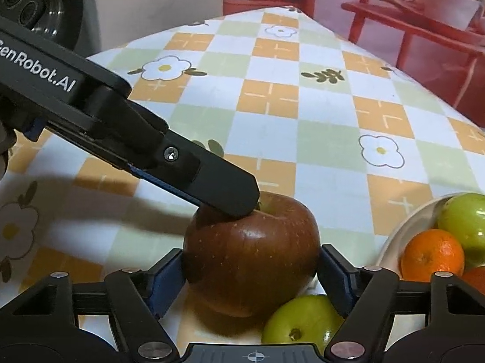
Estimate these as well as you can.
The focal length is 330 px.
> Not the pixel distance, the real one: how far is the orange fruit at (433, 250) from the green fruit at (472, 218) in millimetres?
33
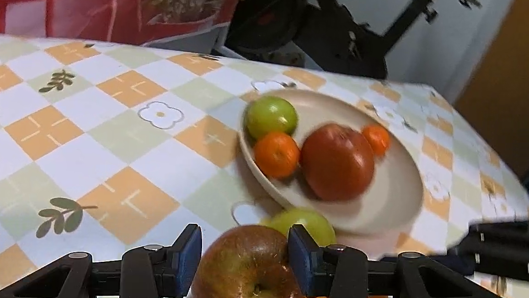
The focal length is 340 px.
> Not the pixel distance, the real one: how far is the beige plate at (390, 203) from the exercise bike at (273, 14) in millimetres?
1167
